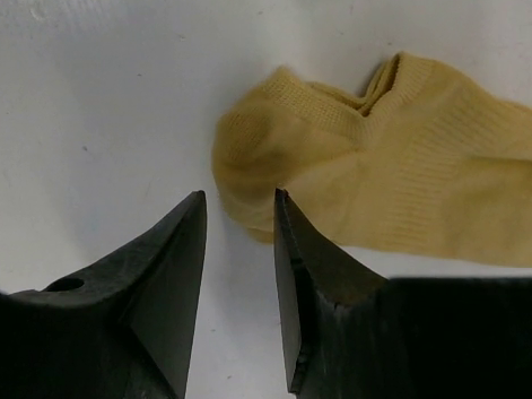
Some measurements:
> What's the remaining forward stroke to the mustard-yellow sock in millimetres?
approximately 20 mm
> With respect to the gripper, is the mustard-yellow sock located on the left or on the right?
right
